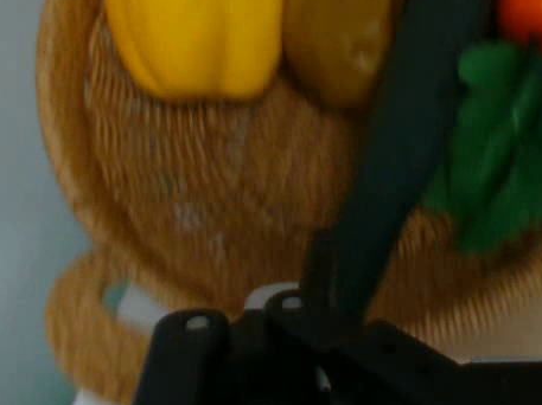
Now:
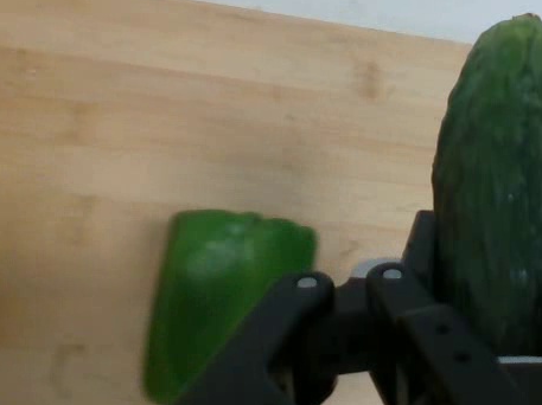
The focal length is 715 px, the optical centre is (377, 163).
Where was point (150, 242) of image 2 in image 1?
out of view
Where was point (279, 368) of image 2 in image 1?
on the gripper
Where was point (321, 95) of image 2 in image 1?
out of view
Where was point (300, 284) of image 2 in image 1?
on the gripper
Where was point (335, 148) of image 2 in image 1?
out of view
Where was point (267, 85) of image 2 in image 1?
out of view
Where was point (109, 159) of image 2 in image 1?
out of view
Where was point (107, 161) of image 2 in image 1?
out of view
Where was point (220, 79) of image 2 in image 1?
out of view
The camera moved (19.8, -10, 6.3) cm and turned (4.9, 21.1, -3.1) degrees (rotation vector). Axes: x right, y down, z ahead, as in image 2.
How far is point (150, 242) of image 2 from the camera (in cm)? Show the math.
Same point in image 1: out of view, so can't triangulate
Depth by eye ≈ 32.3 cm
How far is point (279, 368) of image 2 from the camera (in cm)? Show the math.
Same point in image 1: it moves with the camera, so can't triangulate
Depth by eye ≈ 12.2 cm
